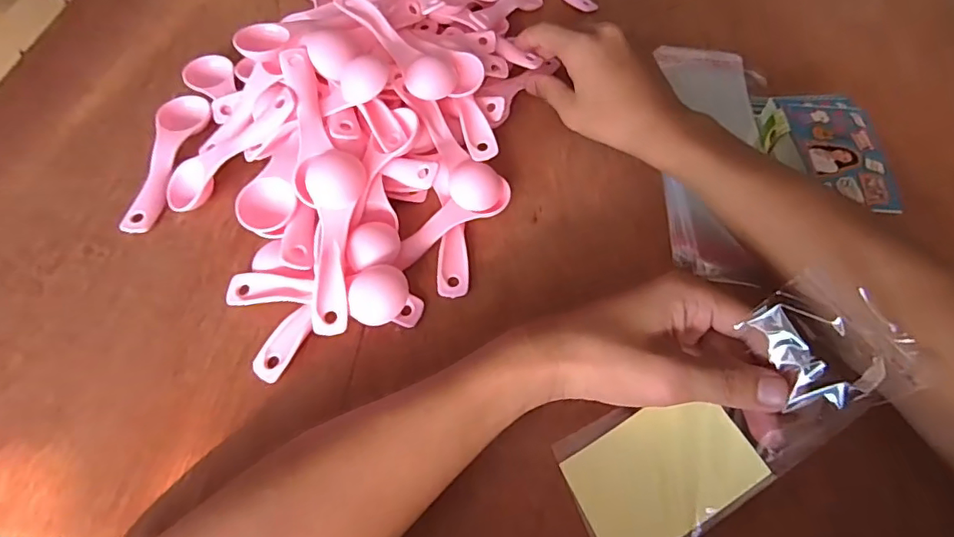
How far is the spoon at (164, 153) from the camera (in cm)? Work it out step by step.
Edges: (194, 95), (123, 233)
Physical size parallel to the image plane ≈ 10.8 cm
Size in pixels = √((194 − 123)² + (233 − 95)²) = 155 px
Focal length ≈ 540 px
Distance from the camera = focal length × physical size / size in pixels = 540 × 10.8 / 155 = 37.6 cm
